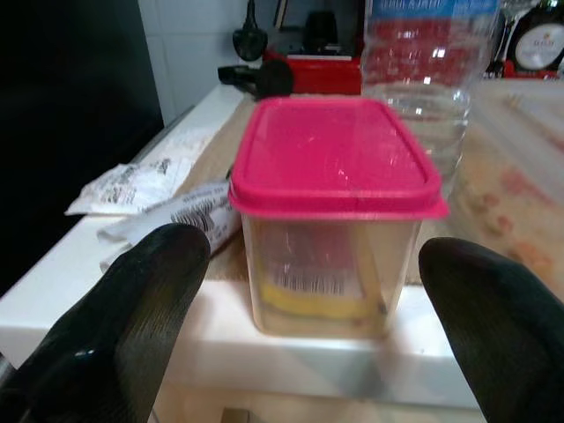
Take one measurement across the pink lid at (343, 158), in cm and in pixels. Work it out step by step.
Real span ≈ 6.5 cm
Edge pixels: (236, 158), (428, 158)
Span in the image = 428 - 236 = 192 px
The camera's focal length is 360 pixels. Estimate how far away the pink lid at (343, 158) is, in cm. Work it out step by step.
Depth = focal length · real span / span in the image = 360 · 6.5 / 192 = 12.2 cm
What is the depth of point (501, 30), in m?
0.45
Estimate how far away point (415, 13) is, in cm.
15.1
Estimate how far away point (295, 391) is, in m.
0.14
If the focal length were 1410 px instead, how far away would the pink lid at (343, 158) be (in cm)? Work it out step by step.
Depth = focal length · real span / span in the image = 1410 · 6.5 / 192 = 47.7 cm
